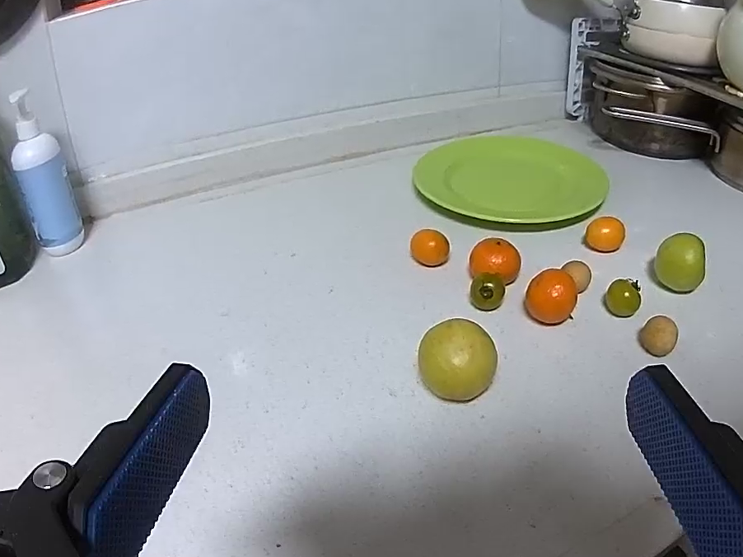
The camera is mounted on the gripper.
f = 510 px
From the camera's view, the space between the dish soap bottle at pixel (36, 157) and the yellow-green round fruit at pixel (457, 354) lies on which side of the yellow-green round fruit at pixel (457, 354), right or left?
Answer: left
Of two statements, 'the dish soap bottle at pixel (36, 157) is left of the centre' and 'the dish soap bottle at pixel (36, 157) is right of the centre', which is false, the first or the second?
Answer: the second
